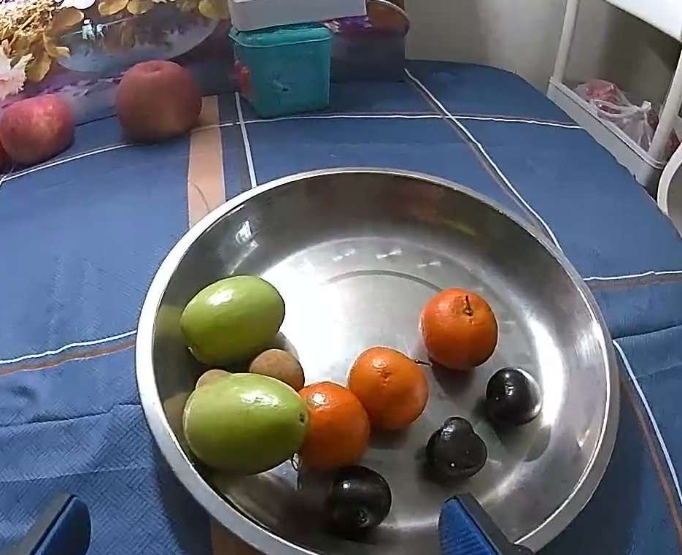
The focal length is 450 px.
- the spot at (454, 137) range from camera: 39 centimetres
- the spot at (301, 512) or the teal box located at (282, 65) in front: the spot at (301, 512)
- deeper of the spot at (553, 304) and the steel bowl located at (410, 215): the steel bowl located at (410, 215)
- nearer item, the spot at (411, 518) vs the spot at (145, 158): the spot at (411, 518)
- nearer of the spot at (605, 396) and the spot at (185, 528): the spot at (185, 528)
